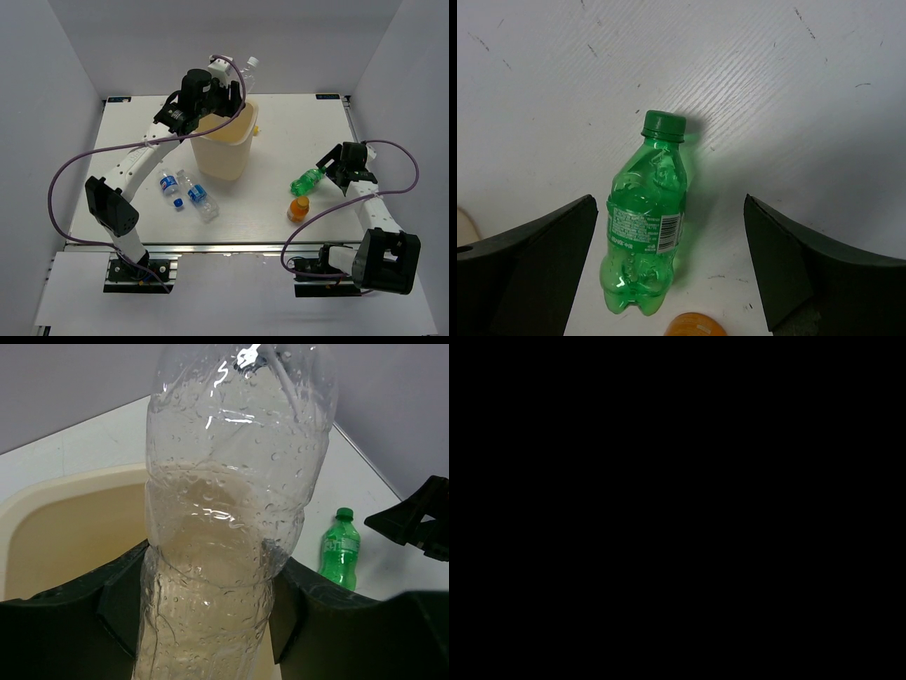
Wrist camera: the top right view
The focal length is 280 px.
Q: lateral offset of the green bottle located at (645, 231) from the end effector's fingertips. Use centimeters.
left 1.9cm
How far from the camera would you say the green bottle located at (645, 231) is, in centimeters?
approx. 19.1cm
